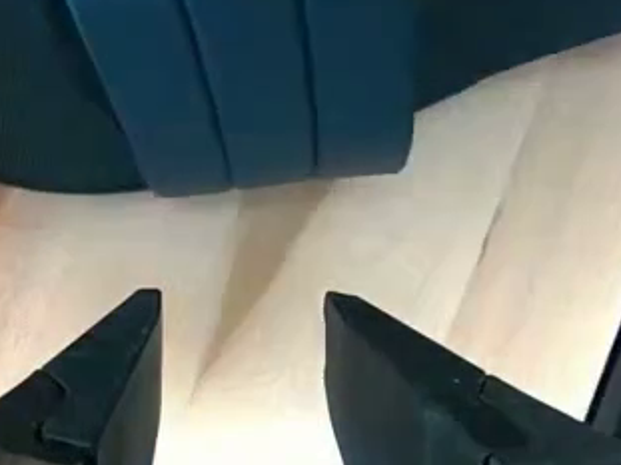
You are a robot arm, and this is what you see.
<question>What distance separates the black slide located at (210, 26) from the camera?</question>
<answer>13.8 cm.</answer>
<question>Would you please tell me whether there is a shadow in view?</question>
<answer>Yes, there is.</answer>
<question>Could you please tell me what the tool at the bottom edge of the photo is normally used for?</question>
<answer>It is normally used for grasping and holding objects.</answer>
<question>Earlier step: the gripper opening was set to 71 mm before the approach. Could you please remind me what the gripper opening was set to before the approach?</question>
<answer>71 mm</answer>
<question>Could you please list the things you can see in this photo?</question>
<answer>I can see a dark item with a blue banded strap across it, a pale wooden surface and two black gripper fingers.</answer>
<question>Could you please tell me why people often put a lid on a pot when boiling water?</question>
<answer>A lid keeps the heat in, so the water boils sooner.</answer>
